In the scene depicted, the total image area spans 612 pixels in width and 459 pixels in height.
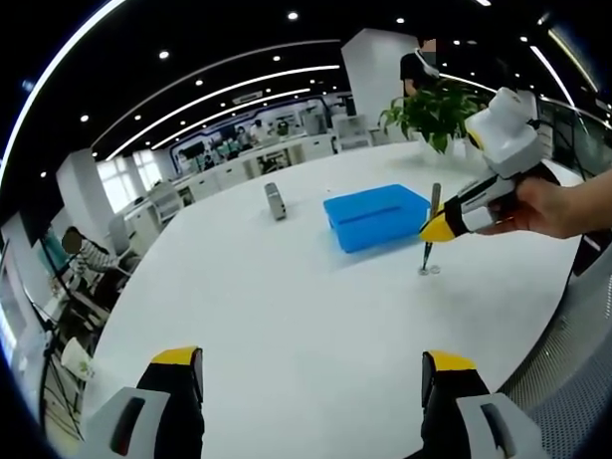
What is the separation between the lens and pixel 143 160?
4.259 metres

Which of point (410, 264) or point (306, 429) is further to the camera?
point (410, 264)

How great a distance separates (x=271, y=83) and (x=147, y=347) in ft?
19.506

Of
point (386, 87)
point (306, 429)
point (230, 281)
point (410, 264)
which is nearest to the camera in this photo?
point (306, 429)

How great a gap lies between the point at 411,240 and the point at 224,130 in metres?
5.854

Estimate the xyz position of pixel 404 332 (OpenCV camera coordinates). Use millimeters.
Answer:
(104, 106, 184)

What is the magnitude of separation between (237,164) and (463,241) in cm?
265.6

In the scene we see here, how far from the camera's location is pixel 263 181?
942mm

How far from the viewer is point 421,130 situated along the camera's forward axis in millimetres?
587

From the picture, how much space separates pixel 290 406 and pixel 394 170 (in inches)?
27.95

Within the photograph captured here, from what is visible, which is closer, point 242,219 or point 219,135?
point 242,219

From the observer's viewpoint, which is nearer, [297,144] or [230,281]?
[230,281]

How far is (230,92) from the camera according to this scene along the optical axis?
435.8cm

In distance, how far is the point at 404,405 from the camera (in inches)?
4.60

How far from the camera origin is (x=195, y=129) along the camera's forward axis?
188.65 inches

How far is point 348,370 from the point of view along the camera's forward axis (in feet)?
0.542

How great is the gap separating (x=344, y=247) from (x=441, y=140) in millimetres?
551

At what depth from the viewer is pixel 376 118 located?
3.184m

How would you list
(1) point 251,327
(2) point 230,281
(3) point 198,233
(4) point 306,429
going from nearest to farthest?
(4) point 306,429 → (1) point 251,327 → (2) point 230,281 → (3) point 198,233

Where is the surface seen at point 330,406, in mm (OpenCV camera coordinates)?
(21, 156, 136)

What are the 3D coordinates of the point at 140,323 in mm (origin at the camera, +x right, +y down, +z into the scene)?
(-330, 172, 287)

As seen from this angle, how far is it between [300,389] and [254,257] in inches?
10.49

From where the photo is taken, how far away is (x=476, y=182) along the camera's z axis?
0.183m
